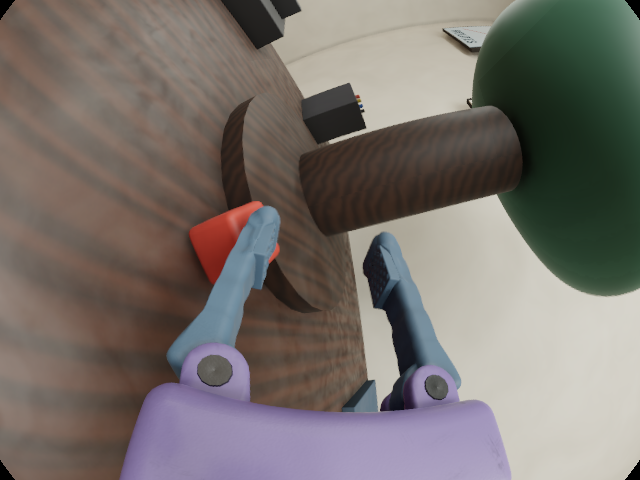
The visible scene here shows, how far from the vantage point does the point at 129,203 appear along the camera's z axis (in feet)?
0.32

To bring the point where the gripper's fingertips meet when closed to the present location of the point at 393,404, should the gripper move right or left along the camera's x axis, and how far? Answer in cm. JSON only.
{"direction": "right", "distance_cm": 2.2}

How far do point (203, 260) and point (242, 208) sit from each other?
4.2cm

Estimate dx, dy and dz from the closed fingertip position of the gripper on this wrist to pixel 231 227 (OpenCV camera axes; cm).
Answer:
(-5.1, -0.8, -1.2)

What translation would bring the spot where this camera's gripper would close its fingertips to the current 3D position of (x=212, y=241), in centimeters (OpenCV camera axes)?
(-6.6, 0.0, -0.6)

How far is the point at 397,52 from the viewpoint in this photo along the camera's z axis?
127.7 centimetres

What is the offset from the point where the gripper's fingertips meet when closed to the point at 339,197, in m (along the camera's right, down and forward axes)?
(0.019, -0.048, 0.118)

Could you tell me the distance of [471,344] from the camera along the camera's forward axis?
62.6 centimetres

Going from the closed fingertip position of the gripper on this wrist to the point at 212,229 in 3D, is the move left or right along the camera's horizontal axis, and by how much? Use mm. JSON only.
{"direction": "left", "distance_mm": 65}

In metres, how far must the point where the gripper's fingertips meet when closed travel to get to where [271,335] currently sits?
0.11

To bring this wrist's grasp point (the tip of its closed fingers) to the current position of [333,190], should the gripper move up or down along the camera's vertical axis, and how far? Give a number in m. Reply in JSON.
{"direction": "up", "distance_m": 0.056}

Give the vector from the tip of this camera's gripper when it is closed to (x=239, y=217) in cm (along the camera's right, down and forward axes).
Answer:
(-4.8, -1.4, -0.8)

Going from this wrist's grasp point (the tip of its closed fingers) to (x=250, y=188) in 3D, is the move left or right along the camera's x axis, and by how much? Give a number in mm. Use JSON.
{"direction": "left", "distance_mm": 57}

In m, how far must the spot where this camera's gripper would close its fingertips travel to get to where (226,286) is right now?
0.07

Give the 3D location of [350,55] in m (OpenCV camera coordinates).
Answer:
(0.243, -1.472, 1.451)

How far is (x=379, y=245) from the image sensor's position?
0.413ft

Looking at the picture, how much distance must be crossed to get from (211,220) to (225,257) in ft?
0.08

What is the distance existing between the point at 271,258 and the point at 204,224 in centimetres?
4.9

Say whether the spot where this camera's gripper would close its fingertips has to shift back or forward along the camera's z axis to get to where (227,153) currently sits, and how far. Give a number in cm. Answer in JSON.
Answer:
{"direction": "forward", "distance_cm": 4.7}

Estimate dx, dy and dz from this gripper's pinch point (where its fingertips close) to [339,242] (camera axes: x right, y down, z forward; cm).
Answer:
(3.0, 0.3, 25.1)
